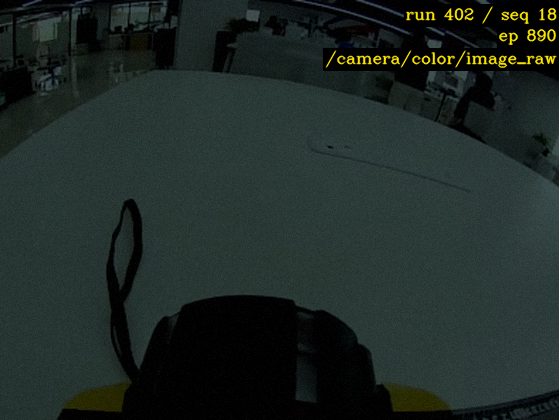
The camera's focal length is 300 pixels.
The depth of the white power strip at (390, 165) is 17.3 in.
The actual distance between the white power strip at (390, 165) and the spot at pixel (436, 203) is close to 4.0 in.
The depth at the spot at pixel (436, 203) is 14.4 in.
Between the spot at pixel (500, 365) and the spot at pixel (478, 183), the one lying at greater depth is the spot at pixel (478, 183).
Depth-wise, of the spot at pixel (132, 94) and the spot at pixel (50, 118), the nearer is the spot at pixel (132, 94).
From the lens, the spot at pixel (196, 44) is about 168.5 in away.
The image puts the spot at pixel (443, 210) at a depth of 13.9 in.
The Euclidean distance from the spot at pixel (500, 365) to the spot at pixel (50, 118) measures 140.9 in.
